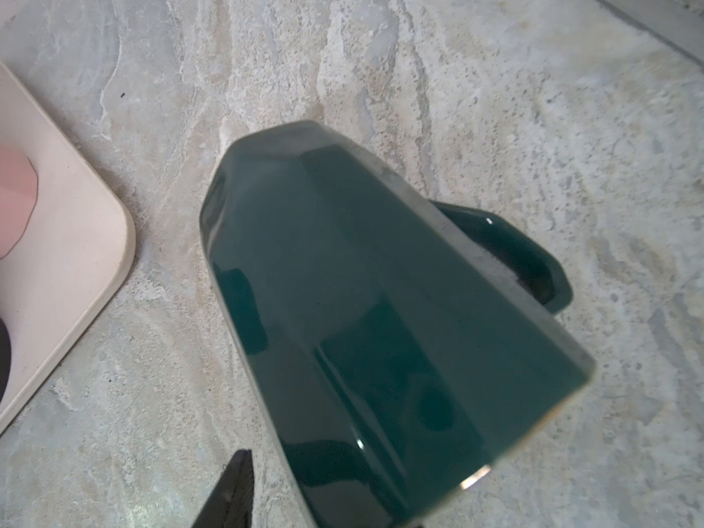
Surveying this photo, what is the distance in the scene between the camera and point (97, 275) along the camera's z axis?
19.2 centimetres

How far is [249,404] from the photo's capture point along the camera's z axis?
6.27 inches

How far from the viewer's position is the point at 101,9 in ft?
0.88

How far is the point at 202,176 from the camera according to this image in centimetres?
20.1

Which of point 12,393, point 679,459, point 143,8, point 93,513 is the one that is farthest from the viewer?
point 143,8

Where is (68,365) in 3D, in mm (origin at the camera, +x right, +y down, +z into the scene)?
(-173, 57, 183)

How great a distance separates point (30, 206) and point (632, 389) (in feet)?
1.15

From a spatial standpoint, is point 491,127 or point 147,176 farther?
point 147,176

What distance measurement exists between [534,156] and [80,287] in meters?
0.26

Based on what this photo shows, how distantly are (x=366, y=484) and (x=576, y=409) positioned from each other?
100 millimetres

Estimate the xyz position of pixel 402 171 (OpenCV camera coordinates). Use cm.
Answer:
(2.4, -4.3, 17.7)

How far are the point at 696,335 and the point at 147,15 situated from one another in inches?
14.68

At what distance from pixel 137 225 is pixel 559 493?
0.801 ft

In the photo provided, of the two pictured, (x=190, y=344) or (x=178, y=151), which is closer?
(x=190, y=344)

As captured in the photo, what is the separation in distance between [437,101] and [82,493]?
10.65 inches

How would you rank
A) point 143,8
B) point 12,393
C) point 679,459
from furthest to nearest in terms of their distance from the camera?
1. point 143,8
2. point 12,393
3. point 679,459

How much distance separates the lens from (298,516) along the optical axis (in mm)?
143

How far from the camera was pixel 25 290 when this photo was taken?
0.20 meters

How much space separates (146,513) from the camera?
0.15 meters

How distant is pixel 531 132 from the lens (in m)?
0.17

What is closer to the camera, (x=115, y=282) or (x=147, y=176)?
(x=115, y=282)

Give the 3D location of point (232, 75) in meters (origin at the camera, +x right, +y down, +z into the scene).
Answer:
(-0.080, -0.116, 0.217)

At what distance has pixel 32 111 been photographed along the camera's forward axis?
0.24 metres
